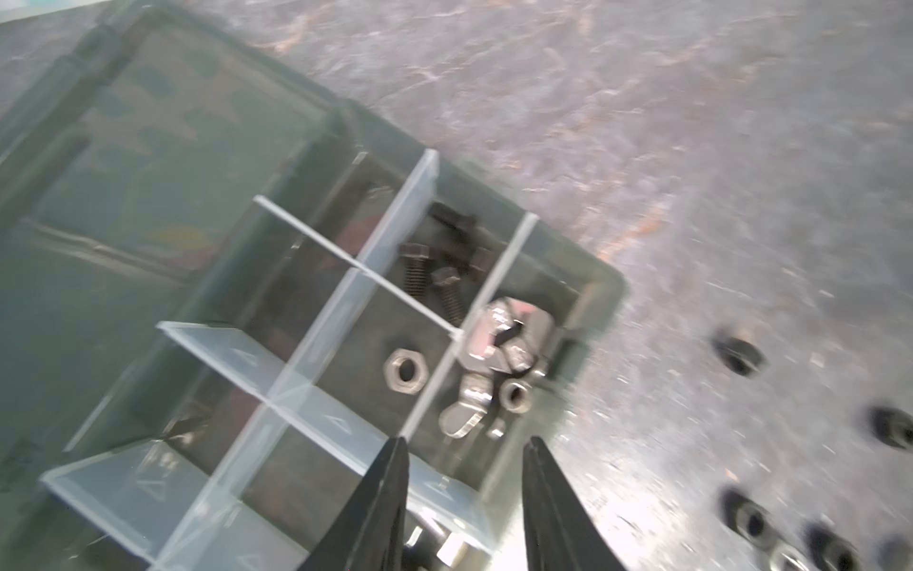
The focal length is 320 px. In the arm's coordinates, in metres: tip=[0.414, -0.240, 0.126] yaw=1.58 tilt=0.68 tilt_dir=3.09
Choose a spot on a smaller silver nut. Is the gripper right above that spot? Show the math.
Smaller silver nut: at (407, 383)
Spot straight below the gripper: (452, 402)
Error right in the picture ≈ -0.028 m
Error up in the picture ≈ 0.010 m
Picture right, in the arm's axes = (cos(yaw), sin(yaw)) = (cos(1.58), sin(1.58)) = (-0.009, 1.000)
Picture up, in the arm's axes = (-sin(yaw), cos(yaw)) = (-1.000, -0.009)
Move = error right × picture right + error up × picture up = -0.028 × (-0.009, 1.000) + 0.010 × (-1.000, -0.009) = (-0.010, -0.028) m
Target = tip + move = (0.414, -0.240) + (-0.010, -0.028) = (0.404, -0.268) m
Length of the move = √((-0.010)² + (-0.028)²) = 0.030 m
Lined up (within 0.02 m)? 0.030 ≥ 0.02, so no
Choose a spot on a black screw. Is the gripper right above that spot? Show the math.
Black screw: at (445, 278)
Spot straight below the gripper: (452, 402)
Error right in the picture ≈ -0.004 m
Error up in the picture ≈ 0.069 m
Picture right, in the arm's axes = (cos(yaw), sin(yaw)) = (cos(1.58), sin(1.58)) = (-0.009, 1.000)
Picture up, in the arm's axes = (-sin(yaw), cos(yaw)) = (-1.000, -0.009)
Move = error right × picture right + error up × picture up = -0.004 × (-0.009, 1.000) + 0.069 × (-1.000, -0.009) = (-0.069, -0.005) m
Target = tip + move = (0.414, -0.240) + (-0.069, -0.005) = (0.345, -0.245) m
Length of the move = √((-0.069)² + (-0.005)²) = 0.069 m
Lined up (within 0.02 m)? 0.069 ≥ 0.02, so no
